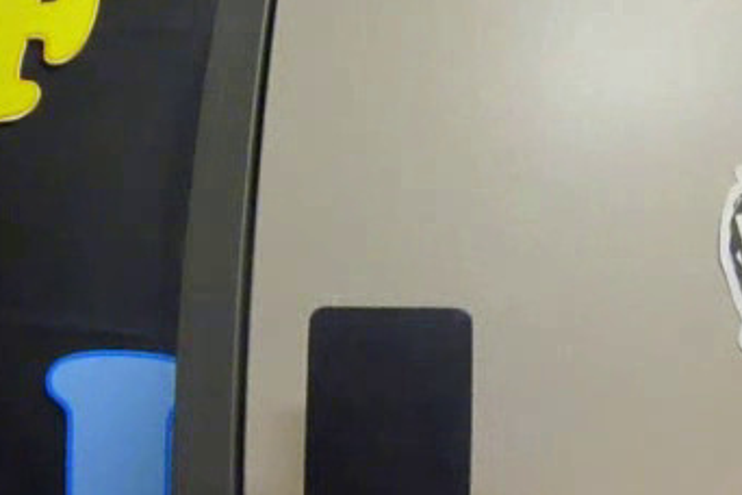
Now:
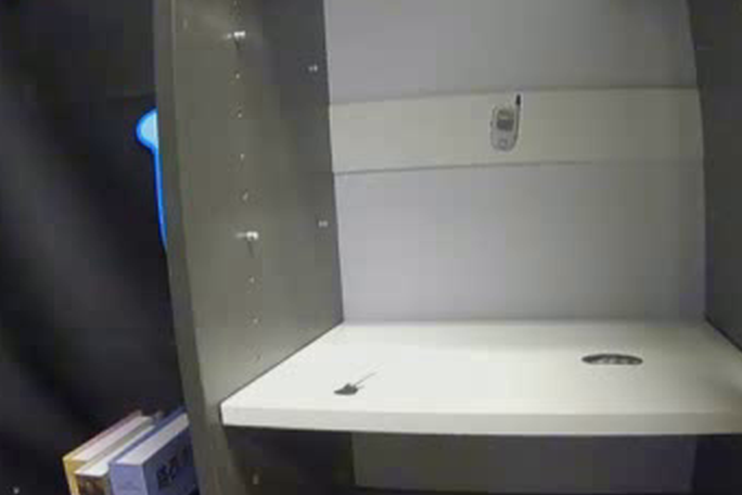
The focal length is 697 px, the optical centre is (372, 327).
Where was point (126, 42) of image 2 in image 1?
[48, 235]
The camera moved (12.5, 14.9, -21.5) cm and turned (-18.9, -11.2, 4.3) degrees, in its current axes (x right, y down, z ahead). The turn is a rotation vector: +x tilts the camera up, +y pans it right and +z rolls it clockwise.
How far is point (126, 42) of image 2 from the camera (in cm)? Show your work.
Same point in image 1: (48, 235)
Lens distortion: too large to triangulate
Depth by eye ≈ 87.8 cm
